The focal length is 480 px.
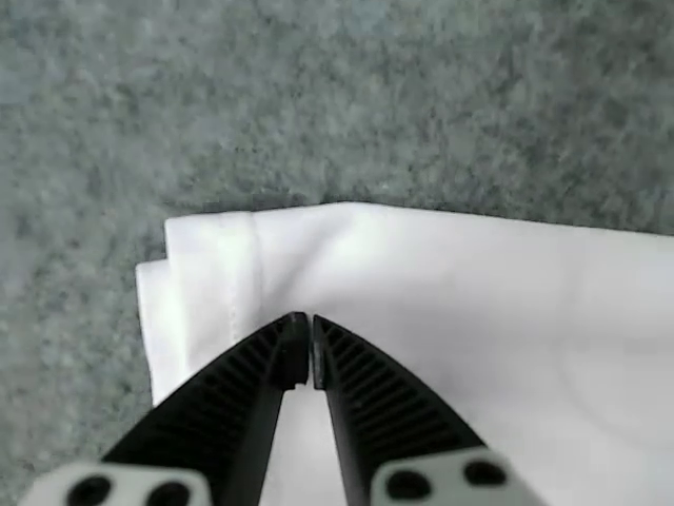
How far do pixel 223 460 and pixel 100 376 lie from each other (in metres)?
0.074

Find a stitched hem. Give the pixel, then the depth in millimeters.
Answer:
(239, 276), 127 millimeters

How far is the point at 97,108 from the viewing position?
0.122 metres

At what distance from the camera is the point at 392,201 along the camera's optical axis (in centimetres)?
12.8

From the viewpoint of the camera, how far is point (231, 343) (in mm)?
130

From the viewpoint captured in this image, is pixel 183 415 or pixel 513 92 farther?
pixel 513 92

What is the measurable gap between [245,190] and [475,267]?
0.213 feet

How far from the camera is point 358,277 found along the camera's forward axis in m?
0.130

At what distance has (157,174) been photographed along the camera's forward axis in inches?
4.96

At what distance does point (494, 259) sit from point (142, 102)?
0.329 ft

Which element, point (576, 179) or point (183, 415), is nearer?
point (183, 415)

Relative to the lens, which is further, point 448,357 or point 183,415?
point 448,357

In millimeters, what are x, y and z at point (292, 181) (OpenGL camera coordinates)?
(-9, 17, -127)

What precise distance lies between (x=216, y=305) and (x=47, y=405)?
0.193 feet

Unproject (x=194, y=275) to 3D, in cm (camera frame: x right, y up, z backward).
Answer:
(-3.5, -0.8, -12.7)

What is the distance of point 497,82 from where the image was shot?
0.400ft

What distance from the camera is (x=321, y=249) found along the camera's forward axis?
128 mm

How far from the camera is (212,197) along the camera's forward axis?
128 millimetres
